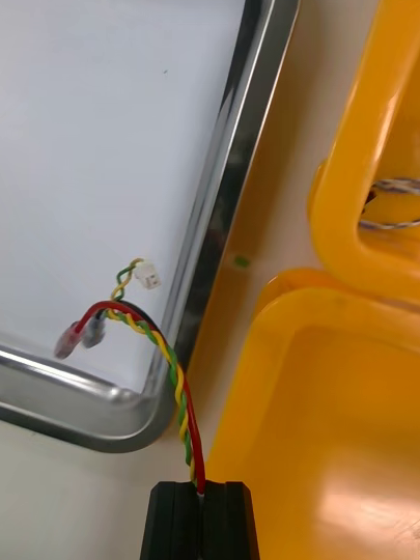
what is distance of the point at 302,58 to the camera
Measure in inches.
7.4 inches.
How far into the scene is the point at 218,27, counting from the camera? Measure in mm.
184 millimeters.
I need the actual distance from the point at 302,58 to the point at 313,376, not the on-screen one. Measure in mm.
158 millimeters.
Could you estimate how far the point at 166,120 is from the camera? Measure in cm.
19.7 centimeters.
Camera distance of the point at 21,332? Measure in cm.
23.5 centimeters.
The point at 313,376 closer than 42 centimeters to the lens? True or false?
True.
